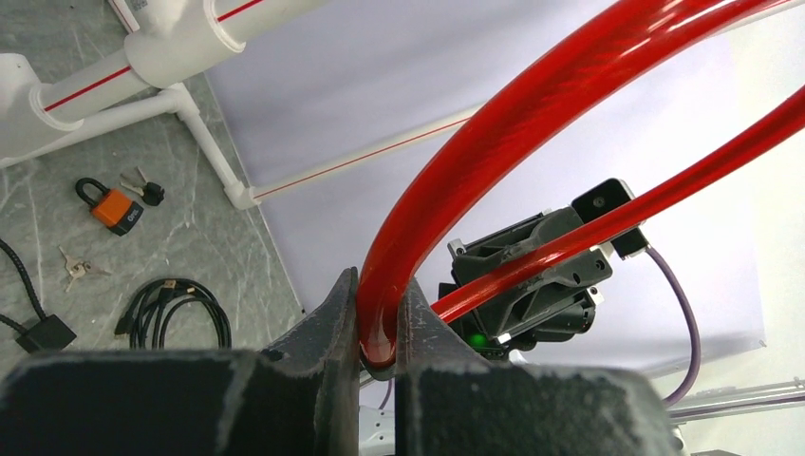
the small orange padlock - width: 4.0 centimeters
